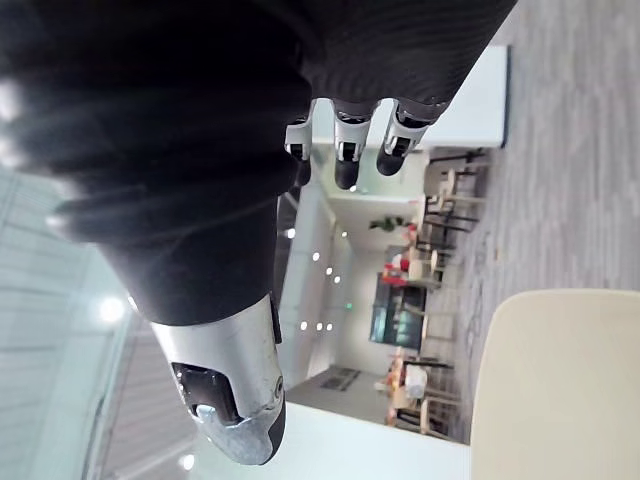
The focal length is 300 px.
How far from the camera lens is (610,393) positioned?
1.028 feet

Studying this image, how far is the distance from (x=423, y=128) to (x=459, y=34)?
58 mm

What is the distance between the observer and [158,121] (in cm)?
4.3

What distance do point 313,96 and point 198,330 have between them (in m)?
0.062

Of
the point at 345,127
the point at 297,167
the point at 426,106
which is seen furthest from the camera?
the point at 345,127

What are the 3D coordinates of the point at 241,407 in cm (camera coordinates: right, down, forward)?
(-1.6, 3.7, 7.0)

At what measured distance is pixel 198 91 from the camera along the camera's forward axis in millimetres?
44

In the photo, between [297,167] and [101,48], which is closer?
[101,48]

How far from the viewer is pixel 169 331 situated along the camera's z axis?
60 millimetres

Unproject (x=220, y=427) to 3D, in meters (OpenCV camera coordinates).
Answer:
(-0.022, 0.042, 0.071)

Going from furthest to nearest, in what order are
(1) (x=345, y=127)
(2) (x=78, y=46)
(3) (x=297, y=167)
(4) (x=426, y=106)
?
(1) (x=345, y=127)
(4) (x=426, y=106)
(3) (x=297, y=167)
(2) (x=78, y=46)

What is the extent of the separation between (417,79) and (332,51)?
25mm

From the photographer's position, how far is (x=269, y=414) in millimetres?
75

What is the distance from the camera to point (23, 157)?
0.146 ft

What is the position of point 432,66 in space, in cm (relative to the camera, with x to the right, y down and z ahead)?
(2.8, -4.3, 7.1)

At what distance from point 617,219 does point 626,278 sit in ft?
0.777

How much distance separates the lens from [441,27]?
0.198 feet

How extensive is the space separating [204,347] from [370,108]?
0.310 feet

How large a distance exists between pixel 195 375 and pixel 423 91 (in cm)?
8.8

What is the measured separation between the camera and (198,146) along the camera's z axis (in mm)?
47

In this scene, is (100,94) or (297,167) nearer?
(100,94)

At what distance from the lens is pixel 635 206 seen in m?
1.067

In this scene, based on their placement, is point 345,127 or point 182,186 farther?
point 345,127
